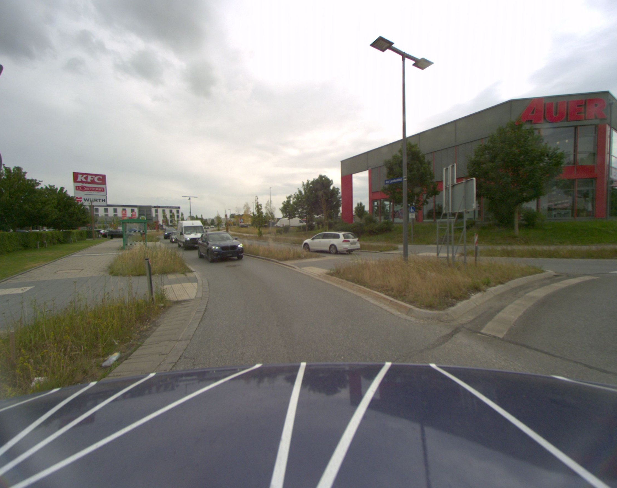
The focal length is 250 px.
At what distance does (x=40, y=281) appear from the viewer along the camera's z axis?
9.02 metres

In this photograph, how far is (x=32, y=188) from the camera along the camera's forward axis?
1876 cm

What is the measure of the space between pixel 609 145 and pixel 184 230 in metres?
37.4

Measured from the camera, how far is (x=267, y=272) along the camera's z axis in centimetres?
1067

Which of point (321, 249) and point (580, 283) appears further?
point (321, 249)

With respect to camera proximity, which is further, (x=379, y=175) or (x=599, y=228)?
(x=379, y=175)

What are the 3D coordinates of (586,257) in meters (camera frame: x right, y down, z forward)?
(12.25, 0.58, 11.34)

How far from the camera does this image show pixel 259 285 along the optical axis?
8309mm

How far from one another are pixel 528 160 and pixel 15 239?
3494 cm

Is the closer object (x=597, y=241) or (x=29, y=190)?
(x=597, y=241)

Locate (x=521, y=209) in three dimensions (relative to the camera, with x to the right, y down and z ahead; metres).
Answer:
(16.80, -2.78, 20.11)

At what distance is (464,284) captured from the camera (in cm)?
670

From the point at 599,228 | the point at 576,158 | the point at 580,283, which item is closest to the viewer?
the point at 580,283

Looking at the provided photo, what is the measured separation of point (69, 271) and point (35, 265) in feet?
9.73

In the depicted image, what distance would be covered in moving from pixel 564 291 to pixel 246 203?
2355 inches

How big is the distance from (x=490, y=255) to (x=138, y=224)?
79.8 ft

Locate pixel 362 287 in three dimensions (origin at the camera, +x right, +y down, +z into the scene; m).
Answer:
(1.45, 1.15, 6.78)

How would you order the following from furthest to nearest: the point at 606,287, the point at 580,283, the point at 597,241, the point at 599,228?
the point at 599,228, the point at 597,241, the point at 580,283, the point at 606,287

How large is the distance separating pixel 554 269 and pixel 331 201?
26534mm

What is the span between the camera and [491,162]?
17394 millimetres

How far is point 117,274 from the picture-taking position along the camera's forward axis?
9.57 metres

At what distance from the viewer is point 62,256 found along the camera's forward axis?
1585 cm

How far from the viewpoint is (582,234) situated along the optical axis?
1756cm
